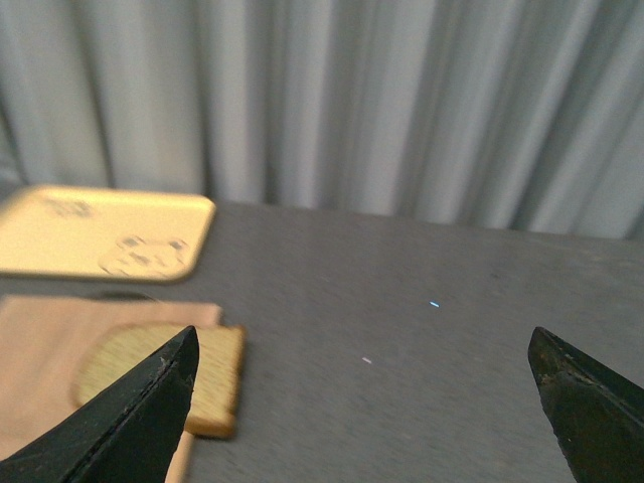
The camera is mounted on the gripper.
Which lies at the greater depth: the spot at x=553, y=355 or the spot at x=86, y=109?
spot at x=86, y=109
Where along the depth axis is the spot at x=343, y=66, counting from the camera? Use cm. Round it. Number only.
63
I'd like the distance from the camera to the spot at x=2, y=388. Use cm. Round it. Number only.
36
